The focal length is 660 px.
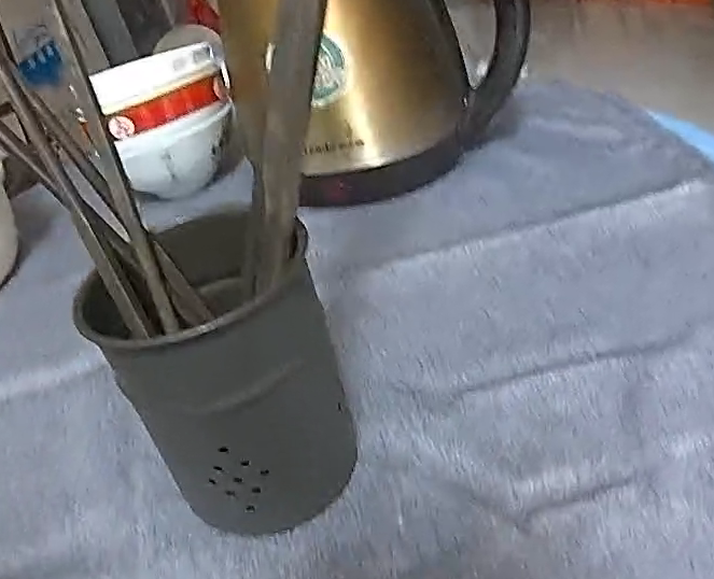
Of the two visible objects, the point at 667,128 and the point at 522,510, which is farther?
the point at 667,128

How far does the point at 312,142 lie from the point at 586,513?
283 mm

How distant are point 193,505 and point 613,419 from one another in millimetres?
174

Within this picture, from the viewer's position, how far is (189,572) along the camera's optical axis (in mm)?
227

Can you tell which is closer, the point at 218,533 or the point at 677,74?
the point at 218,533

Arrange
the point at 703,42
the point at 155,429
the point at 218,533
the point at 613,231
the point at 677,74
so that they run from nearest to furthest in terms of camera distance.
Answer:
the point at 155,429, the point at 218,533, the point at 613,231, the point at 677,74, the point at 703,42

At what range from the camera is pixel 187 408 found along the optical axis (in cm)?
19.8

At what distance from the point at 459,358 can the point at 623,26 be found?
3328 millimetres

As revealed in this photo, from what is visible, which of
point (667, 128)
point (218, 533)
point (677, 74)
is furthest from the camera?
point (677, 74)

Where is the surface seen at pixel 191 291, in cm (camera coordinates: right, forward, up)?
(-6.1, 24.2, 0.0)

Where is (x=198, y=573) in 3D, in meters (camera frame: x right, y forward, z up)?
(-0.058, 0.226, -0.106)

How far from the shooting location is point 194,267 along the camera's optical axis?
0.25 metres

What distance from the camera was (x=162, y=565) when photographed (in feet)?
0.76

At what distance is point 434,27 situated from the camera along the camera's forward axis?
41.4 centimetres

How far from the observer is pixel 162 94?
45.1 cm

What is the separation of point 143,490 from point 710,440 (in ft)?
0.79

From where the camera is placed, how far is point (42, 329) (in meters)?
0.40

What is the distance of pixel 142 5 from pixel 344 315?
318.3cm

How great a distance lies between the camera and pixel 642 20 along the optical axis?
3.07 metres

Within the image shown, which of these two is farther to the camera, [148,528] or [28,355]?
[28,355]

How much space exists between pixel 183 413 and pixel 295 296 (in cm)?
5.1

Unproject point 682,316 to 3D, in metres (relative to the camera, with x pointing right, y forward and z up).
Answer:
(0.160, 0.299, -0.005)

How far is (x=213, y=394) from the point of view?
19.5cm
